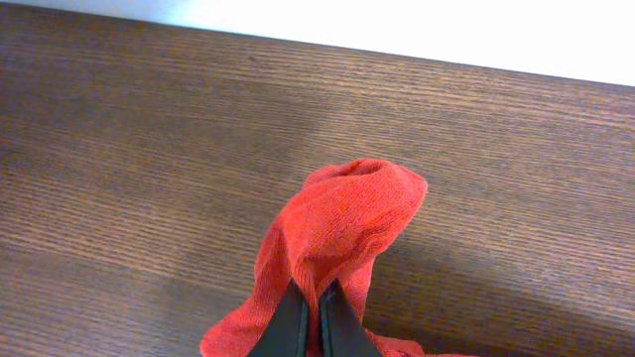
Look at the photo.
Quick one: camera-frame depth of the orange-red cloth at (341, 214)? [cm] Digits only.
9.5

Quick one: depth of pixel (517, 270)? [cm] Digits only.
16.3

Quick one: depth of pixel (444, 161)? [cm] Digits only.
17.7

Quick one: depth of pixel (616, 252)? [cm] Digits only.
16.2

